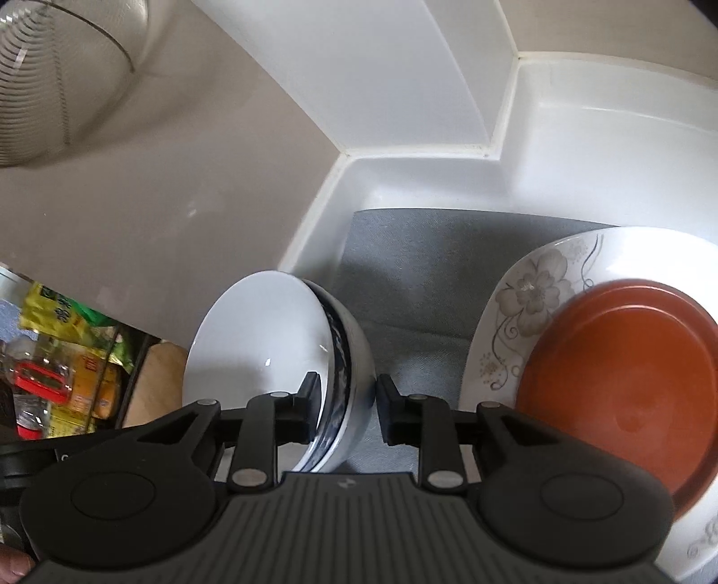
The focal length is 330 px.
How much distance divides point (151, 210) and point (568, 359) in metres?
0.28

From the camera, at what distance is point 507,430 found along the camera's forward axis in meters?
0.07

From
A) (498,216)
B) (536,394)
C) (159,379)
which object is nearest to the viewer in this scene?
(536,394)

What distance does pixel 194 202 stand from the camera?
0.695 ft

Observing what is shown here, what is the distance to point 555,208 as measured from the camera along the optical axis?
8.74 inches

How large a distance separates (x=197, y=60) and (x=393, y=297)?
0.24 meters

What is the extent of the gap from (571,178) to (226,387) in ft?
0.99

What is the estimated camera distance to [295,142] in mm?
262

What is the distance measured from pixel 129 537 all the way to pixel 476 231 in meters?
0.27

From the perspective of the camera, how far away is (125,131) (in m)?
0.15

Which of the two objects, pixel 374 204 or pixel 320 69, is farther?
pixel 374 204

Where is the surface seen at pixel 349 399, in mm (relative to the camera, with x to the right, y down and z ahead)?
(0, 40, 135)

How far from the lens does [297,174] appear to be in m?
0.27

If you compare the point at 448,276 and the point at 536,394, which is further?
the point at 448,276

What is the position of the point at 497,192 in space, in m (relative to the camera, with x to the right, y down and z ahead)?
(0.121, -0.090, 0.244)

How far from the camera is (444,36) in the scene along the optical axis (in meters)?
0.14

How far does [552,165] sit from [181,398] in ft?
1.56

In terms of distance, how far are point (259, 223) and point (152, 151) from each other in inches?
4.20

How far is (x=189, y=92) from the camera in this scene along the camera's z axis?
0.18m

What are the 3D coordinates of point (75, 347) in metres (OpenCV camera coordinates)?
(-0.456, 0.073, 0.415)

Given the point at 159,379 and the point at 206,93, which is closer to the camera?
the point at 206,93

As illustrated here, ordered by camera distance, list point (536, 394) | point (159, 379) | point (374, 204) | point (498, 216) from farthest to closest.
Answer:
point (159, 379) → point (374, 204) → point (498, 216) → point (536, 394)

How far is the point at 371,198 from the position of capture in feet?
1.03
